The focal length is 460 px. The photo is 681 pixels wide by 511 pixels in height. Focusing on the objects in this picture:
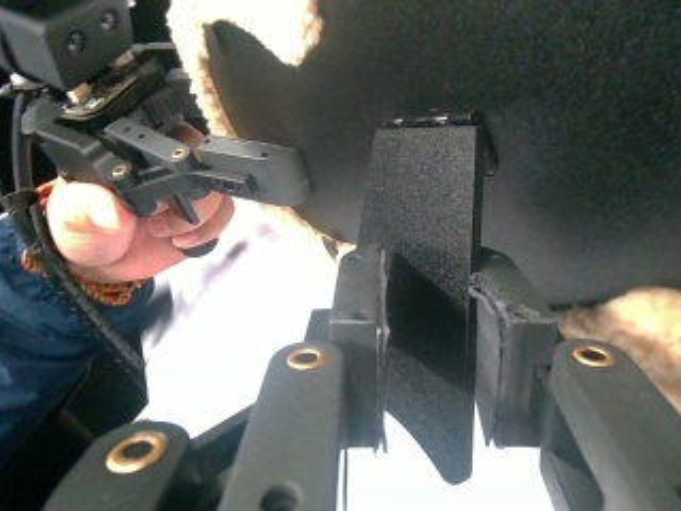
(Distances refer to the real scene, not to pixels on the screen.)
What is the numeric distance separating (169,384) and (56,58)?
0.598ft

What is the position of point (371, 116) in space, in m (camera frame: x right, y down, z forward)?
(0.011, -0.047, 0.156)

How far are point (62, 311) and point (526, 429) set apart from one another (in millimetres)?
331

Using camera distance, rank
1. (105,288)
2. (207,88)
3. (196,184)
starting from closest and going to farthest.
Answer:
1. (196,184)
2. (207,88)
3. (105,288)

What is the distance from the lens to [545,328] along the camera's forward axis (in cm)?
6.6

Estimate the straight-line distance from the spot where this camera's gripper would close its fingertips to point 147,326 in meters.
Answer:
0.298

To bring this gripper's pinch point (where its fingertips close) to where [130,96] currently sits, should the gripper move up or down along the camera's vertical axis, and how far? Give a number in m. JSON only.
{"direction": "up", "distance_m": 0.078}

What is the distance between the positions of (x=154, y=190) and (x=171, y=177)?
1.0 centimetres

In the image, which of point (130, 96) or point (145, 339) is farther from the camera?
point (145, 339)

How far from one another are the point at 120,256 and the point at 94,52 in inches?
4.32

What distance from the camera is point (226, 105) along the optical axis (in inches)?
8.40

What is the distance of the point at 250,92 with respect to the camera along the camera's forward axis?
0.196 m

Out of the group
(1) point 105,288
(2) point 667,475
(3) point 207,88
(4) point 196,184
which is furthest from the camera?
(1) point 105,288

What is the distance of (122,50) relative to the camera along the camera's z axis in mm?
230

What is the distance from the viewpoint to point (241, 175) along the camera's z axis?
6.80 inches

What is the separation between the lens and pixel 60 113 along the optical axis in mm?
202

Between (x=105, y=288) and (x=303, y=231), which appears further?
(x=105, y=288)

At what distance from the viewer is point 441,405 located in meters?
0.090

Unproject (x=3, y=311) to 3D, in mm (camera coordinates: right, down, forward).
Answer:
(-222, 37, 326)

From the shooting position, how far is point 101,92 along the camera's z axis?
0.700 feet

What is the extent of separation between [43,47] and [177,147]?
75mm

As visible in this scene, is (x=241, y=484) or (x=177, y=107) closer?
(x=241, y=484)

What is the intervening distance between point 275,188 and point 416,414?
111 millimetres

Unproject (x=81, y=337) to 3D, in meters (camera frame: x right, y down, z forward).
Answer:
(-0.181, 0.058, 0.342)

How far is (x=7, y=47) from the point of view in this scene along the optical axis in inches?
7.93

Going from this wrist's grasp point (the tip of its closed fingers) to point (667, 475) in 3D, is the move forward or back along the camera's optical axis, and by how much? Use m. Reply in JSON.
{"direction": "back", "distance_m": 0.068}

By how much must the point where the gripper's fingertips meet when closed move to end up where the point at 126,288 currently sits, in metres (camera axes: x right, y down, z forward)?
(-0.165, 0.016, 0.221)
